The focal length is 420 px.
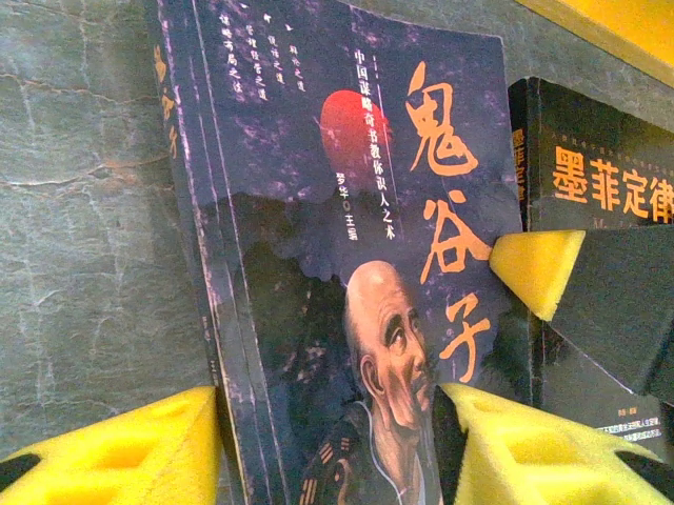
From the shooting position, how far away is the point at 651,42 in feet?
0.886

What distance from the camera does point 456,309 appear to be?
157 mm

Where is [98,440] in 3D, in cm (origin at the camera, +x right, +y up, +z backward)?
(-3.8, -3.1, -6.8)

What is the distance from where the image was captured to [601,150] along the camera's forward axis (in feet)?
0.737

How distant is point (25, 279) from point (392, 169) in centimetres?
11.7

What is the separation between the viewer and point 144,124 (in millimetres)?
130

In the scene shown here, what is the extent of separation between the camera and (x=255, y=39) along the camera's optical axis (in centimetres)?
11.8

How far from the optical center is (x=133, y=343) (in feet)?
0.406

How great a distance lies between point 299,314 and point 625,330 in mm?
106

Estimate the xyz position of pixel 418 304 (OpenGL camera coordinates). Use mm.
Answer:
(30, -18, -145)

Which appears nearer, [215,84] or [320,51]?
[215,84]

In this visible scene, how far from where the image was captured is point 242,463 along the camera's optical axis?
0.092 metres

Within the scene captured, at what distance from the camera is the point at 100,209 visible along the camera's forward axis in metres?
0.123

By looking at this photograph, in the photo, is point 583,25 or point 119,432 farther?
point 583,25

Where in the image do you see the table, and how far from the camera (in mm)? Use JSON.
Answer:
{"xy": [84, 210], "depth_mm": 121}

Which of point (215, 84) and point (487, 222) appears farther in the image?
point (487, 222)

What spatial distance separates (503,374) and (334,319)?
0.094 meters

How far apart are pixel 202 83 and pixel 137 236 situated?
5.2cm
